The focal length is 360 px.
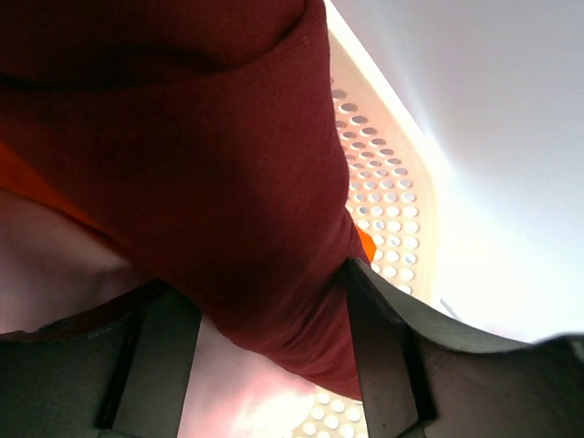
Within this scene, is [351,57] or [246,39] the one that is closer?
[246,39]

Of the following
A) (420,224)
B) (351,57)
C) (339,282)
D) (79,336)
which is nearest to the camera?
(79,336)

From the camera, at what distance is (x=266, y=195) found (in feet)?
0.306

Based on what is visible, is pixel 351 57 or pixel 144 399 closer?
pixel 144 399

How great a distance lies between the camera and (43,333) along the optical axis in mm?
68

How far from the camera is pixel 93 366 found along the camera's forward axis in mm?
65

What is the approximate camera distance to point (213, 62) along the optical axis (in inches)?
2.81

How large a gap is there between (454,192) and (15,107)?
26.9cm

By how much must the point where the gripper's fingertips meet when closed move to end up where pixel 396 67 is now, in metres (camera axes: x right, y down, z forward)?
(0.062, -0.100, 0.040)

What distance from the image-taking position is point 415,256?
10.01 inches

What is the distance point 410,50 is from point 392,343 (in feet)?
0.497

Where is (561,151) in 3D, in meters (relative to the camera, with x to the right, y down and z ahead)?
(0.147, -0.038, 0.191)

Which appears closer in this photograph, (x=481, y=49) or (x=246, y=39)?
(x=246, y=39)

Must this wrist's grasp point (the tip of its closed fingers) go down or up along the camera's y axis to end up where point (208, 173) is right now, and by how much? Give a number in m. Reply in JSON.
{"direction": "up", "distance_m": 0.029}

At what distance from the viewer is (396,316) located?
0.086m

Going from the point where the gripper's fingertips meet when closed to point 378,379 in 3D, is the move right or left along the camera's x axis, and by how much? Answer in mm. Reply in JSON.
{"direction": "right", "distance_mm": 29}

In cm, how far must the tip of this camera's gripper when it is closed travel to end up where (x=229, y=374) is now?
5.5

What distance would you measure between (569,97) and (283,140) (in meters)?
0.153

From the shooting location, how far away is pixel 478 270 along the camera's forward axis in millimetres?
376

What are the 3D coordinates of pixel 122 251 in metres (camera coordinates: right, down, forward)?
(-0.052, 0.009, 0.110)

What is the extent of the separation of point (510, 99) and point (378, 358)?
0.507 feet

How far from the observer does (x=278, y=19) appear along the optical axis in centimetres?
7.6

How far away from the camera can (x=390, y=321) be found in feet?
0.276

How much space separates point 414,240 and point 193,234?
19.7 centimetres

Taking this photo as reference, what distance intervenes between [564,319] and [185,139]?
0.480m

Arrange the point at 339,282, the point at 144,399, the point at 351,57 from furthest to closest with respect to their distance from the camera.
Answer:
the point at 351,57, the point at 339,282, the point at 144,399

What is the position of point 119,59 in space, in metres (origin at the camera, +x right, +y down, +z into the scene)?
(-0.033, -0.031, 0.067)
